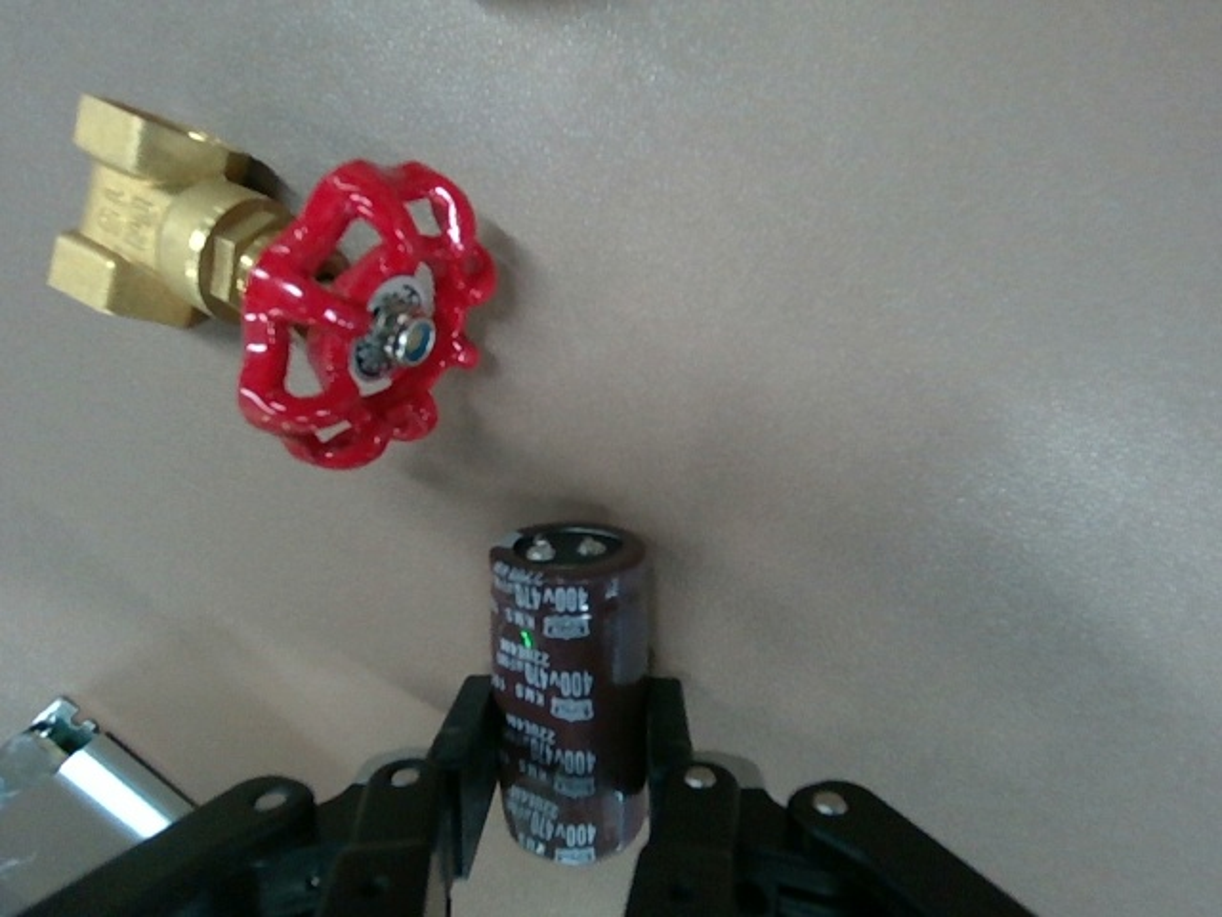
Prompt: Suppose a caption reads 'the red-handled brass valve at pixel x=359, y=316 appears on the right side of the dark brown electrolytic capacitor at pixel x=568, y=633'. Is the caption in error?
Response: yes

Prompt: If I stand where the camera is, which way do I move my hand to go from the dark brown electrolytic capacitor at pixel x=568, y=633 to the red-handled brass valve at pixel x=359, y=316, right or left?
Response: left

